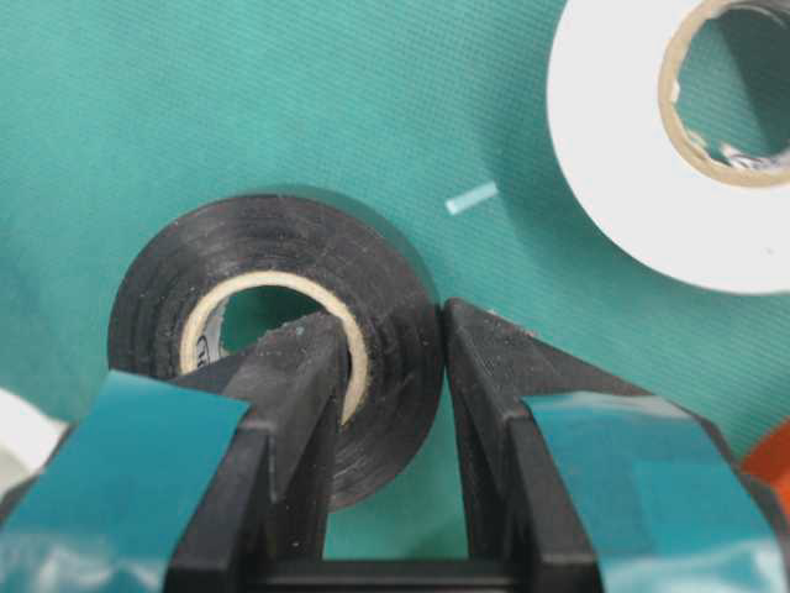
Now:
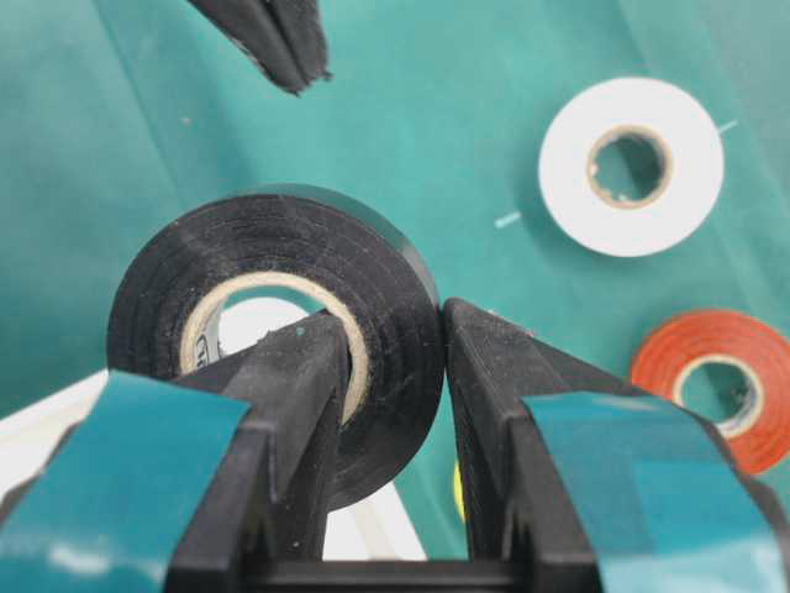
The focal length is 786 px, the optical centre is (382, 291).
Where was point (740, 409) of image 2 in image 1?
out of view
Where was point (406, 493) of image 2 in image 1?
out of view
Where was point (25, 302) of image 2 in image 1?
out of view
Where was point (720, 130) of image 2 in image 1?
out of view
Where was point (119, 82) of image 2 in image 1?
out of view
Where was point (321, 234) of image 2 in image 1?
moved
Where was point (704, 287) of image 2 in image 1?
out of view
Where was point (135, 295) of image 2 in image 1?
moved
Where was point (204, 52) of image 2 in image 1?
out of view
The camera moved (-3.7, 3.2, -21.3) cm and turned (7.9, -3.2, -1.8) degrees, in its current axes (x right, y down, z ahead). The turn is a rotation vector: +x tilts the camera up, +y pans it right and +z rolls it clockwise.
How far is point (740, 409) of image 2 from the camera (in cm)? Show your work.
In image 1: out of view, so can't triangulate
Depth by eye: about 36.2 cm
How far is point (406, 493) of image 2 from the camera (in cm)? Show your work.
In image 1: out of view, so can't triangulate
Depth by eye: about 40.3 cm
